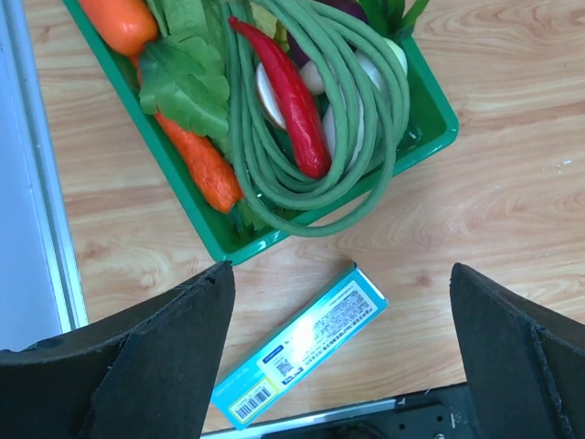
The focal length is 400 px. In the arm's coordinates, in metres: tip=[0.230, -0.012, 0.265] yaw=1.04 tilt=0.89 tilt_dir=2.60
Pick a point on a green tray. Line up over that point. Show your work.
Green tray: at (433, 125)
Where the gripper would land: (337, 240)
Error right in the picture ≈ 0.087 m
Error up in the picture ≈ 0.109 m
Picture right, in the arm's axes = (cos(yaw), sin(yaw)) = (cos(1.04), sin(1.04)) = (0.506, 0.862)
Picture up, in the arm's axes = (-sin(yaw), cos(yaw)) = (-0.862, 0.506)
Move = error right * picture right + error up * picture up = 0.087 * (0.506, 0.862) + 0.109 * (-0.862, 0.506) = (-0.050, 0.130) m
New position = tip + move = (0.230, -0.012) + (-0.050, 0.130) = (0.180, 0.118) m
Length of the move = sqrt((-0.050)^2 + 0.130^2) = 0.139 m
Already lined up (within 0.02 m)? 0.139 >= 0.02, so no
